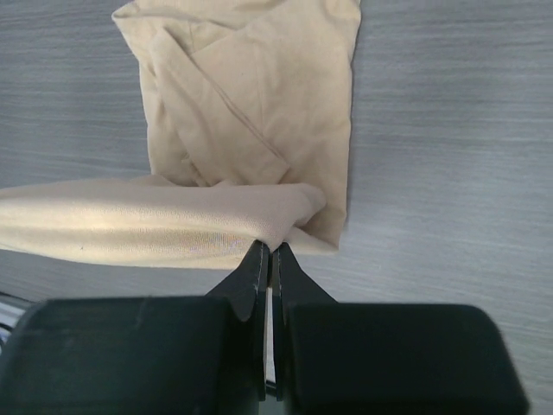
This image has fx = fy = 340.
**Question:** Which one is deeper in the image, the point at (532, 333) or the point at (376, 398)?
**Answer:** The point at (532, 333).

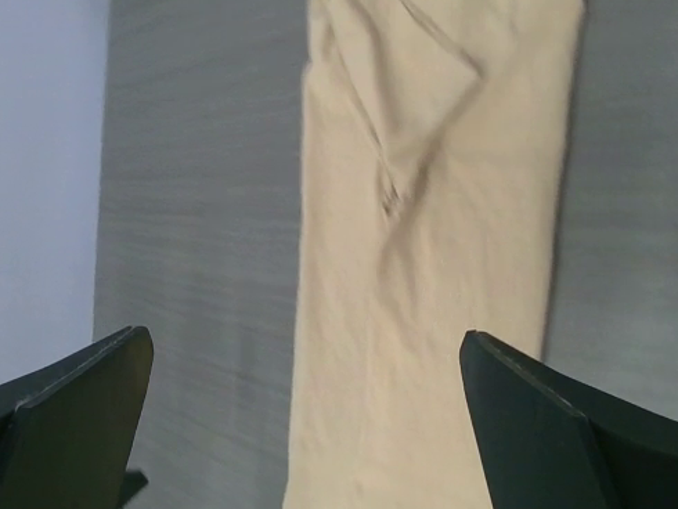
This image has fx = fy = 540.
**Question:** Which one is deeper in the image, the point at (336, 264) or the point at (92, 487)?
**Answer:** The point at (336, 264).

